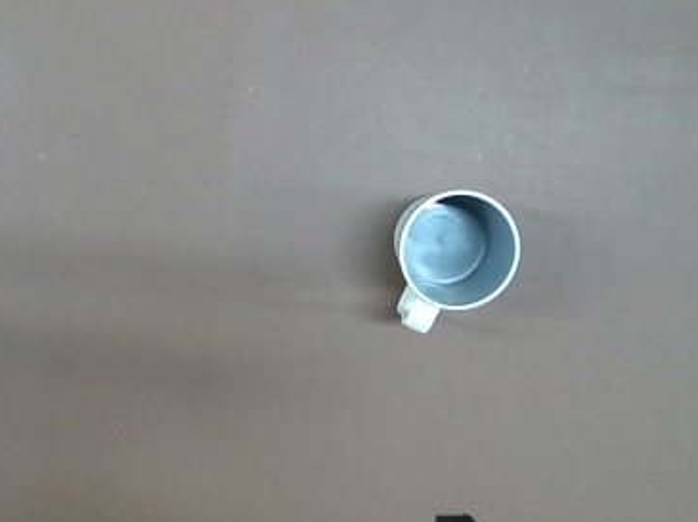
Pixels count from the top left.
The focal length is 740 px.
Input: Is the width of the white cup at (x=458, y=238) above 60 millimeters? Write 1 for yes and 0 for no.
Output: 1
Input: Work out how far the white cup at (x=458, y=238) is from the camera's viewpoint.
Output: 58.6 centimeters.
